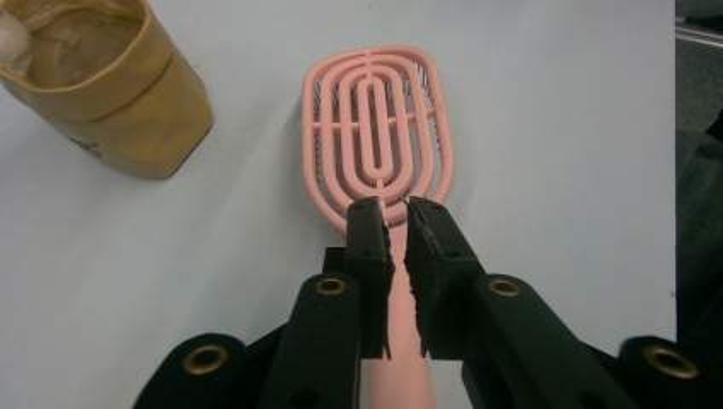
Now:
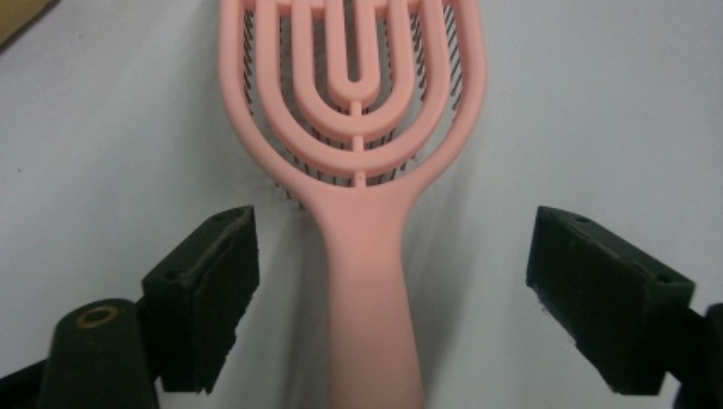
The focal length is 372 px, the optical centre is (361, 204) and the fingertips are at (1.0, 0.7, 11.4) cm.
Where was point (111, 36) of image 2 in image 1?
[237, 148]
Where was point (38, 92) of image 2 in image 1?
[200, 185]
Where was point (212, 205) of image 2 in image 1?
[298, 247]
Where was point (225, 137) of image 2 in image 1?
[304, 204]
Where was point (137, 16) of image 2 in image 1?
[250, 134]
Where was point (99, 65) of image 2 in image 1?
[232, 166]
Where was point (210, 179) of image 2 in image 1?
[296, 231]
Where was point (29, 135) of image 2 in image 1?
[197, 209]
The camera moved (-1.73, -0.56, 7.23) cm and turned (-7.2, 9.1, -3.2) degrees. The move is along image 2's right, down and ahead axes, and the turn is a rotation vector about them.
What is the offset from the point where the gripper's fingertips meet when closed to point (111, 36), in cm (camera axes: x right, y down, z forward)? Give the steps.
Same point in image 1: (237, 148)
Lens distortion: small
Without the rotation = (237, 148) rotated by (7.2, -9.1, 3.2) degrees = (167, 84)
Parallax in x = 167 - 111 = 56 px
Pixels from centre = 167 - 361 = -194 px
Depth = (focal length * move right - pixels from centre * move ahead) / parallax = (372 * (-1.73) - (-194) * 7.23) / 56 = (-643.56 - (-1402.62)) / 56 = 759.06 / 56 = 13.6 cm
Right of the camera ≈ -9.3 cm
Down from the camera ≈ -6.2 cm
Offset = (right, down, depth) - fingertips = (-9.3, -6.2, 13.6) - (1.0, 0.7, 11.4) = (-10.3, -6.9, 2.2) cm
Between the fingers? no
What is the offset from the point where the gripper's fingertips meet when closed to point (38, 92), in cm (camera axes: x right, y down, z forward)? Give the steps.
Same point in image 1: (200, 185)
Lens distortion: small
Without the rotation = (200, 185) rotated by (7.2, -9.1, 3.2) degrees = (123, 122)
Parallax in x = 123 - 38 = 85 px
Pixels from centre = 123 - 361 = -238 px
Depth = (focal length * move right - pixels from centre * move ahead) / parallax = (372 * (-1.73) - (-238) * 7.23) / 85 = (-643.56 - (-1720.74)) / 85 = 1077.18 / 85 = 12.7 cm
Right of the camera ≈ -11.2 cm
Down from the camera ≈ -3.9 cm
Offset = (right, down, depth) - fingertips = (-11.2, -3.9, 12.7) - (1.0, 0.7, 11.4) = (-12.2, -4.6, 1.3) cm
Between the fingers? no
